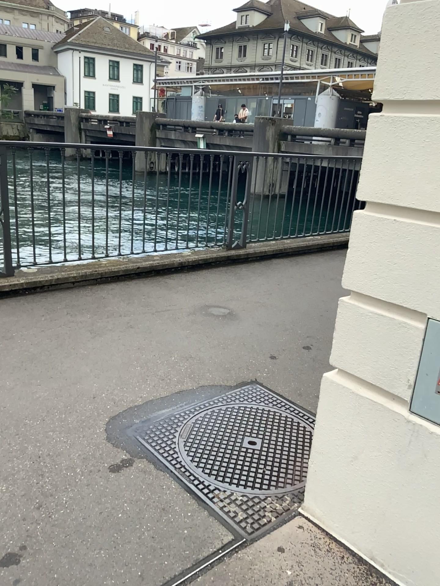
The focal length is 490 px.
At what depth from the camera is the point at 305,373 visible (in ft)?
9.49

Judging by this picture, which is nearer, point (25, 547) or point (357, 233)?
point (357, 233)

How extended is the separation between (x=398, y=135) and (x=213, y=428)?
1.53 meters

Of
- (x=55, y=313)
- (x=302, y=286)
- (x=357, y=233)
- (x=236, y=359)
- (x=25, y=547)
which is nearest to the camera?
(x=357, y=233)

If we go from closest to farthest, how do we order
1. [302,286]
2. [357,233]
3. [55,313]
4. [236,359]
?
[357,233] < [236,359] < [55,313] < [302,286]

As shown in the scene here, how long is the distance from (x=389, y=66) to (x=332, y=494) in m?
1.36

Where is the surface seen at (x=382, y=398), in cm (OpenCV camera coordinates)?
(49, 34, 147)

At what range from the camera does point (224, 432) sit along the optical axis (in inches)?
88.5

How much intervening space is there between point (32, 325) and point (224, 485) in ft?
6.27

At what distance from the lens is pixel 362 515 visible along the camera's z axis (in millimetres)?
1590

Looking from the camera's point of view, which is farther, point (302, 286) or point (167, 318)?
point (302, 286)

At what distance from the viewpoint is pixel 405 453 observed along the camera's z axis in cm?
143

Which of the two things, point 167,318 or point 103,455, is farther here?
point 167,318

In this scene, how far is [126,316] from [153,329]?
0.99 ft

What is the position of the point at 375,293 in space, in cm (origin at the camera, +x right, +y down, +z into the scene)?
(47, 2, 146)

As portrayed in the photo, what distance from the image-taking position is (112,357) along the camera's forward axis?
289cm

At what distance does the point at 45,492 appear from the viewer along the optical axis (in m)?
1.80

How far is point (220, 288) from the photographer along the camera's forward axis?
4277 mm

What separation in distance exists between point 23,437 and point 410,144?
1.88 metres

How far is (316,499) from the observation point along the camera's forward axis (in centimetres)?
173

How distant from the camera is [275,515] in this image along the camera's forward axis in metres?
1.76

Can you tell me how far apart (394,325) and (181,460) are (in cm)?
110

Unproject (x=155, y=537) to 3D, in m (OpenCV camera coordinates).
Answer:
(-0.21, 0.84, 1.63)
